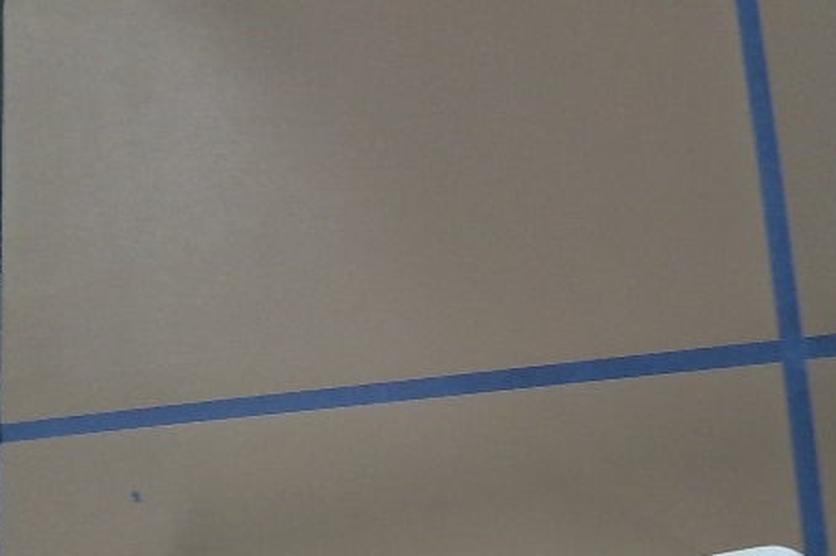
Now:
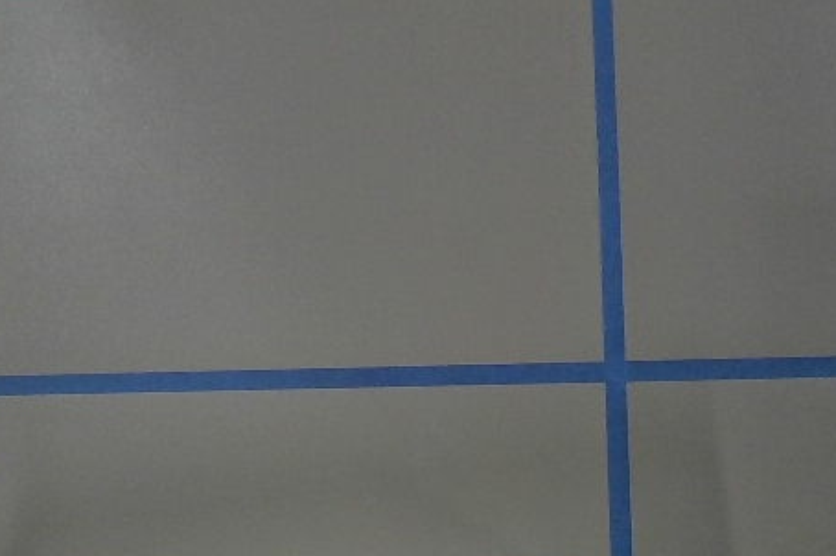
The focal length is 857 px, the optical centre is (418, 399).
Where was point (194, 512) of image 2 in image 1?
[354, 527]
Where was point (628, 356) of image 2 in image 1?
[806, 332]
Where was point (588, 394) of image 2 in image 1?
[764, 376]
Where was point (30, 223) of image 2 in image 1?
[179, 255]
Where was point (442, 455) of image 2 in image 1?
[608, 451]
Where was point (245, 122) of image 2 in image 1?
[380, 136]
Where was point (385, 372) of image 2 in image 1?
[540, 370]
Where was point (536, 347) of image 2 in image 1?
[699, 330]
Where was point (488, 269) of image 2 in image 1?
[640, 255]
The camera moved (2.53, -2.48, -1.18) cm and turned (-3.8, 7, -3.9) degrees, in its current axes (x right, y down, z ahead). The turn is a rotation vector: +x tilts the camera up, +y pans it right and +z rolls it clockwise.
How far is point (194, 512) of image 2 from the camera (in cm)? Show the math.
Same point in image 1: (354, 527)
Lens distortion: small
Corrected for the turn = (354, 527) rotated by (3.8, -7, 3.9) degrees = (241, 463)
Parallax in y = 463 − 512 = -49 px
Pixels from centre = 463 − 399 = 64 px
Depth = (focal length × move down − pixels from centre × move ahead) ÷ parallax = (857 × (-2.48) − 64 × (-1.18)) ÷ (-49) = (-2125.36 − (-75.52)) ÷ (-49) = -2049.84 ÷ (-49) = 41.8 cm
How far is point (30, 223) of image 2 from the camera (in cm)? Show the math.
Same point in image 1: (179, 255)
Lens distortion: small
Corrected for the turn = (179, 255) rotated by (3.8, -7, 3.9) degrees = (70, 168)
Parallax in y = 168 − 223 = -55 px
Pixels from centre = 168 − 399 = -231 px
Depth = (focal length × move down − pixels from centre × move ahead) ÷ parallax = (857 × (-2.48) − (-231) × (-1.18)) ÷ (-55) = (-2125.36 − 272.58) ÷ (-55) = -2397.94 ÷ (-55) = 43.6 cm
